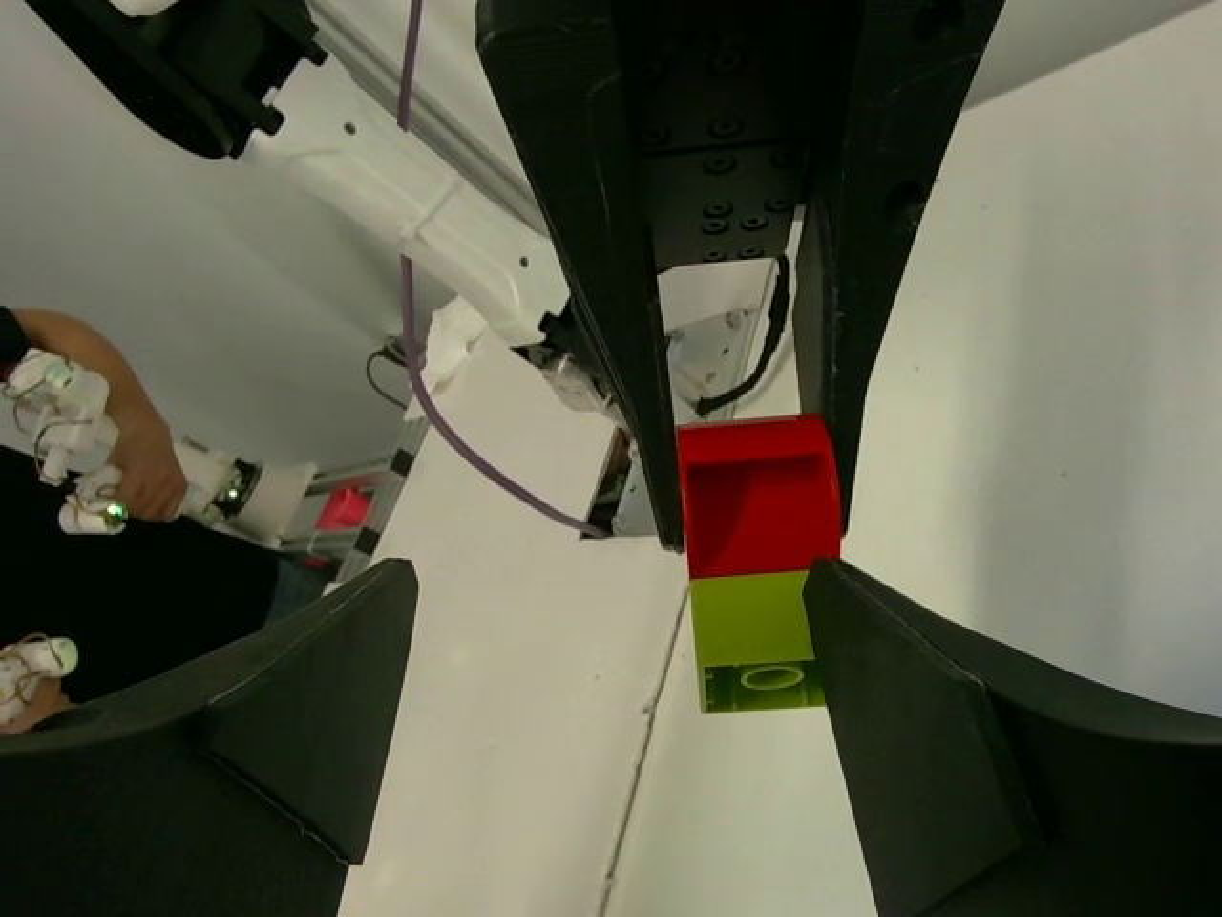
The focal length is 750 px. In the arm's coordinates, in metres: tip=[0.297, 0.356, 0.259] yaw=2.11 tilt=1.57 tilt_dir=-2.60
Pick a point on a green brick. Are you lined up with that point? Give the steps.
Green brick: at (757, 663)
Spot straight below the gripper: (676, 616)
Error right in the image ≈ 0.013 m
Error up in the image ≈ -0.013 m
Image right, in the arm's axes = (cos(yaw), sin(yaw)) = (cos(2.11), sin(2.11)) = (-0.513, 0.858)
Image up, in the arm's axes = (-sin(yaw), cos(yaw)) = (-0.858, -0.513)
Move = error right × image right + error up × image up = 0.013 × (-0.513, 0.858) + (-0.013) × (-0.858, -0.513) = (0.004, 0.018) m
New position = tip + move = (0.297, 0.356) + (0.004, 0.018) = (0.301, 0.374) m
Distance to move = √(0.004² + 0.018²) = 0.018 m
Lined up (within 0.02 m)? 0.018 < 0.02, so yes
